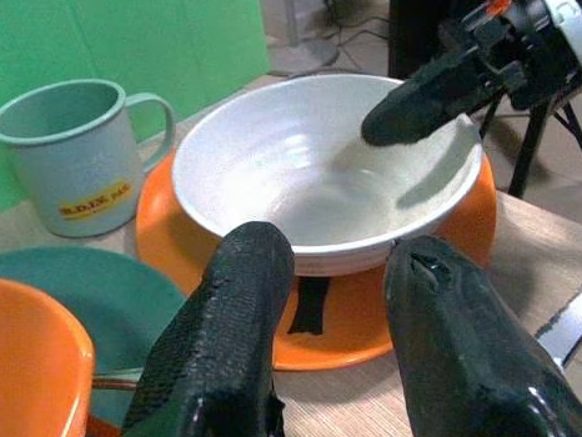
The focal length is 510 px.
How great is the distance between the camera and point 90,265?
27.4 centimetres

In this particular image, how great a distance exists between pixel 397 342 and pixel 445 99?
0.18m

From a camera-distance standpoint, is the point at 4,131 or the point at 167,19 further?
the point at 167,19

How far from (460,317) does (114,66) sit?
0.39m

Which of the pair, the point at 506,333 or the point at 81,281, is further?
the point at 81,281

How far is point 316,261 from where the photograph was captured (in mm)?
222

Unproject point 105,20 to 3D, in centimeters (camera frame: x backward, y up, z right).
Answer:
(-37.3, 14.7, -13.7)

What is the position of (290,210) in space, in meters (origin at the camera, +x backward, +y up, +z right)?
(-0.322, 0.005, 0.000)

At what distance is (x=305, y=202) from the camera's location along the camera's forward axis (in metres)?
0.32

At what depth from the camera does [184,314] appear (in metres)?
0.07

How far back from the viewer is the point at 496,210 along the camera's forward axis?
32.3 centimetres

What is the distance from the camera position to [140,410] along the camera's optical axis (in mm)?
61

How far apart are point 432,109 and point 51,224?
0.814 ft

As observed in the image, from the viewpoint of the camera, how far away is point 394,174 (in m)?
0.32

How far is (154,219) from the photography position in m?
0.33

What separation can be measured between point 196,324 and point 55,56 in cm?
35.7

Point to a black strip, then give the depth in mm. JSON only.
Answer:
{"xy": [310, 305], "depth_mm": 265}

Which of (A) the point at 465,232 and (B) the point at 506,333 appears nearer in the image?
(B) the point at 506,333
